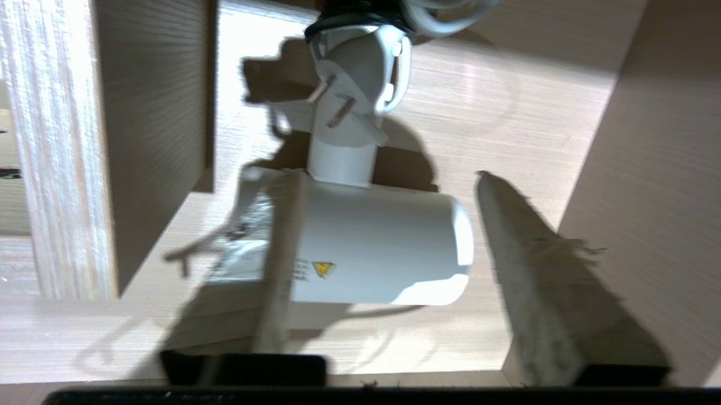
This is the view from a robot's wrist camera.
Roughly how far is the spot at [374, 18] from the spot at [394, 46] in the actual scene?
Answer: Just about 1.7 centimetres.
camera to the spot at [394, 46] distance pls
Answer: Its depth is about 17.8 centimetres.
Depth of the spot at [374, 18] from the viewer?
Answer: I'd say 16.8 centimetres.
